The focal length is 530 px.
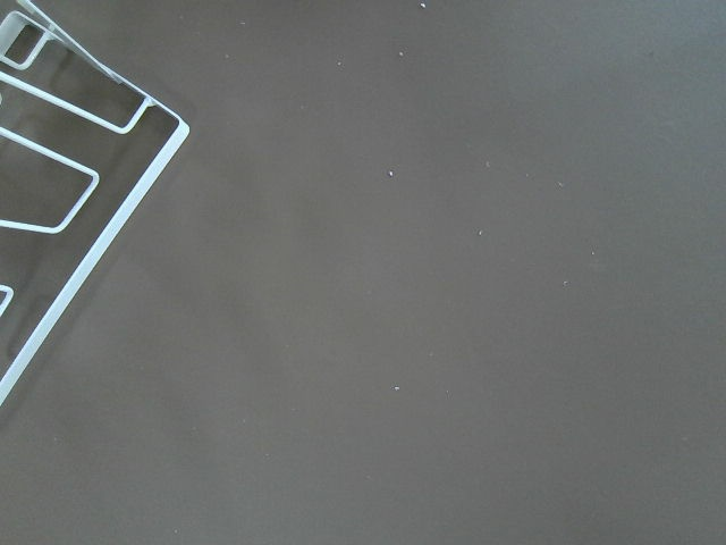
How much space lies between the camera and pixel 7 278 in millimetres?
334

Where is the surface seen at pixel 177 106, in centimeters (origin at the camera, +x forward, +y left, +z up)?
(33.8, 11.9, 10.9)

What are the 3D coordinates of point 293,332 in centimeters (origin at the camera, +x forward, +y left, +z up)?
(32.8, 4.4, -3.5)

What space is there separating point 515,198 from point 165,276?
22.5cm

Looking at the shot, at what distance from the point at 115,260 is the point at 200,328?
0.070 meters

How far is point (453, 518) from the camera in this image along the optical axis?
1.050ft

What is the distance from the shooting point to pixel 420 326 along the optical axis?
0.327 m

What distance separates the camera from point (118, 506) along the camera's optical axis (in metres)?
0.324

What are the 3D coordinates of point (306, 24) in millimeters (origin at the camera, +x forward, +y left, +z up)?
(340, 37, 162)

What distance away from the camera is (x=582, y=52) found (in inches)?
13.22

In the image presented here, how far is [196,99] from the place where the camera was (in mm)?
338

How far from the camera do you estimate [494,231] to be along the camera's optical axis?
330 millimetres

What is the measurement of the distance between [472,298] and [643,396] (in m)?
0.120

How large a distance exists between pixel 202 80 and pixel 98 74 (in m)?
0.068

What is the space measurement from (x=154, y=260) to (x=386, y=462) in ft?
0.627

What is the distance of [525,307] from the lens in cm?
32.7

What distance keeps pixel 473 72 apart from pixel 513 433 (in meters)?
0.227

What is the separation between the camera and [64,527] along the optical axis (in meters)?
0.324
